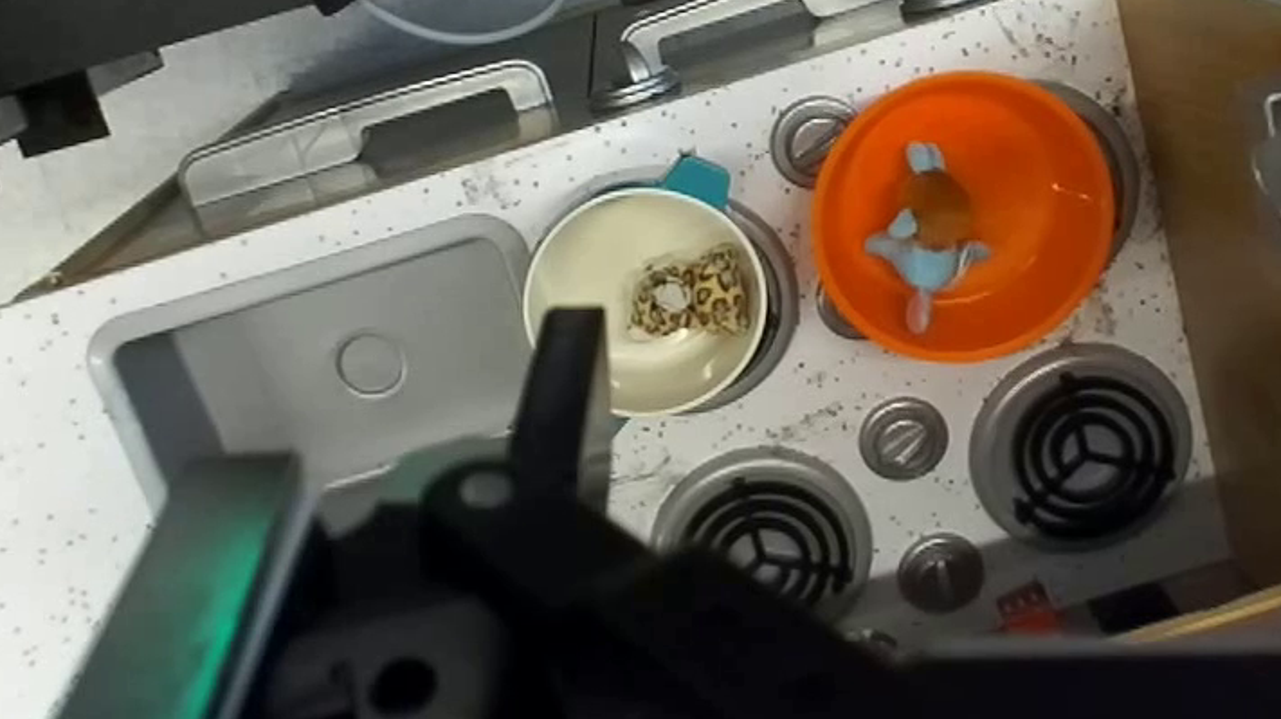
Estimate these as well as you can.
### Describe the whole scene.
A speckled white toy kitchen counter has a grey sink on the left and a stove with black coil burners and grey knobs on the right. A cream pot holding a leopard-print item and an orange bowl holding a small blue and brown soft toy sit on the stove. Dark gripper parts cover much of the lower part of the view.

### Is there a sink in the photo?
Yes, there is.

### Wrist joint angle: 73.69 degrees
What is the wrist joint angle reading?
The wrist joint angle is 73.69 degrees.

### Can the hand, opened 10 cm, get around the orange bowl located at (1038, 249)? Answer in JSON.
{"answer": false}

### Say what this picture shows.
A robot gripper is held over a toy kitchen top with a sink, burners, and two round containers that each have something inside.

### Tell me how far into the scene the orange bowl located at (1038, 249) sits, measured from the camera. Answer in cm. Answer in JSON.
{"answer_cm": 69.6}

